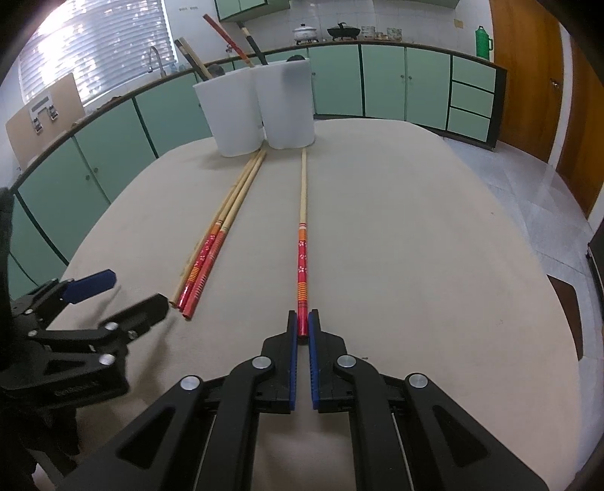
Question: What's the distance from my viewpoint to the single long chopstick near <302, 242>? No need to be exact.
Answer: The picture puts the single long chopstick near <302, 242> at a depth of 0.16 m.

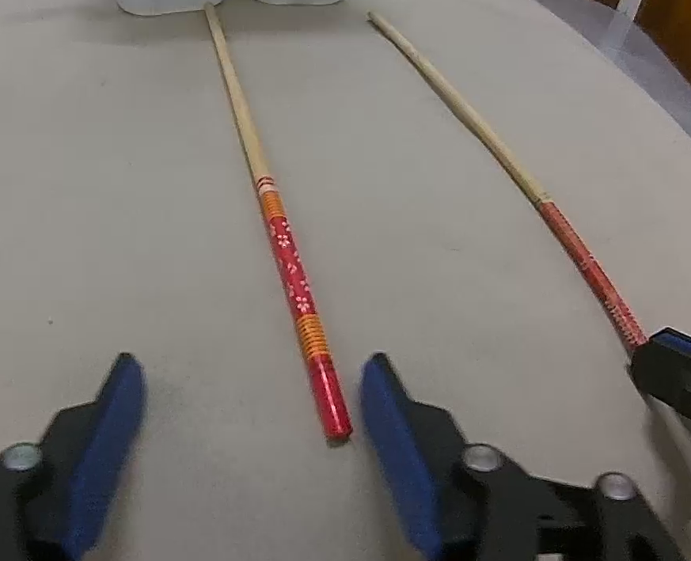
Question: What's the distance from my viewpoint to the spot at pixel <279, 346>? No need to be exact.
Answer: The picture puts the spot at pixel <279, 346> at a depth of 0.13 m.

